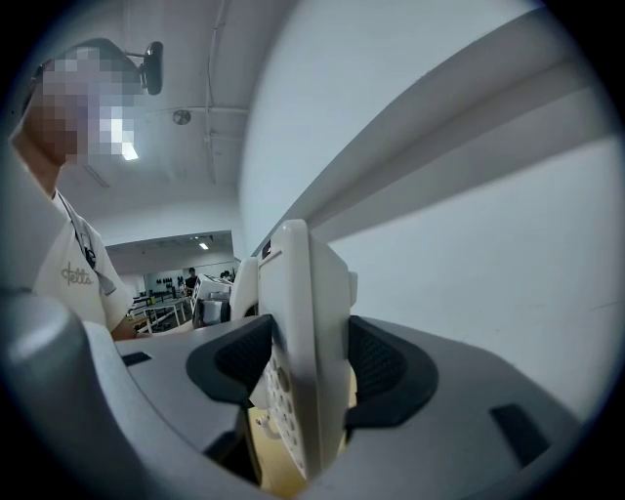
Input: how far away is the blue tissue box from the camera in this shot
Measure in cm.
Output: blue tissue box not visible
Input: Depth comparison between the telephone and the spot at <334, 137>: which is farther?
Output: the spot at <334, 137>
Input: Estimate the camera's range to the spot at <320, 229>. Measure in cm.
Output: 68.4 cm
